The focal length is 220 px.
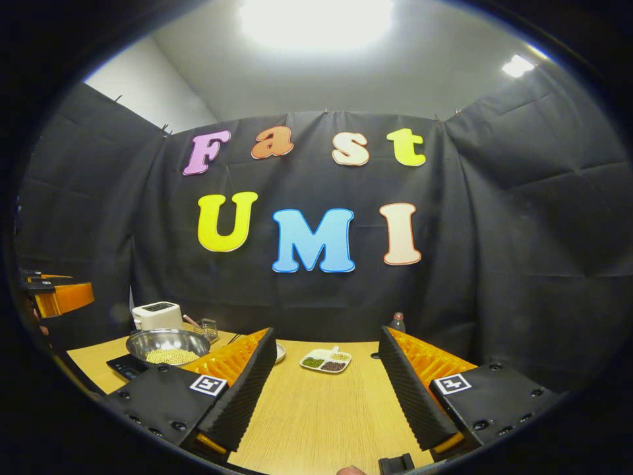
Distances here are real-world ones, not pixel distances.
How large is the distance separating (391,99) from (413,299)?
97.77 inches

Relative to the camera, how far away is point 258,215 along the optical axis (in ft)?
3.113

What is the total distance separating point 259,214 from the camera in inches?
37.39

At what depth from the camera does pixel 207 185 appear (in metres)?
0.996

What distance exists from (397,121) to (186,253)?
4.717 ft

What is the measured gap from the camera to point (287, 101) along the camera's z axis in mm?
2122

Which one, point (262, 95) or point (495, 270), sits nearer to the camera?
point (495, 270)

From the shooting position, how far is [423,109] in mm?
1895

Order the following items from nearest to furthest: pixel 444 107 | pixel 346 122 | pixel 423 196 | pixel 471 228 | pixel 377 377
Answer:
pixel 377 377
pixel 471 228
pixel 423 196
pixel 346 122
pixel 444 107

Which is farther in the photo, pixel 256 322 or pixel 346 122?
pixel 346 122

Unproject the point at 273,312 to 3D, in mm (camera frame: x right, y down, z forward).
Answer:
(-195, 374, 871)

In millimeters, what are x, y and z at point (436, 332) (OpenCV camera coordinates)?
(556, 500, 777)

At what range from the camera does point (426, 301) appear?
817mm

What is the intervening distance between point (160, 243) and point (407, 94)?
9.305 feet

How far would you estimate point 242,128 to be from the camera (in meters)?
1.070

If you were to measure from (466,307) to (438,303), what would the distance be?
5.49 inches

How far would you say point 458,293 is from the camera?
74.4cm

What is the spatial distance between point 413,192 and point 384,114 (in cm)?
62.6

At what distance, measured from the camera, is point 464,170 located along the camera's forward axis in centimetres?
82.2

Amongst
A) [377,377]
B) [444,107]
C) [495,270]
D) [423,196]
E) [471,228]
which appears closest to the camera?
[377,377]

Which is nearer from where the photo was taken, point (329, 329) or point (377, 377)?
point (377, 377)

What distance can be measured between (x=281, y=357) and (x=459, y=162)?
129.2 cm

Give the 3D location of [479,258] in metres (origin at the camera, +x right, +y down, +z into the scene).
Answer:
(0.681, 0.097, 0.690)
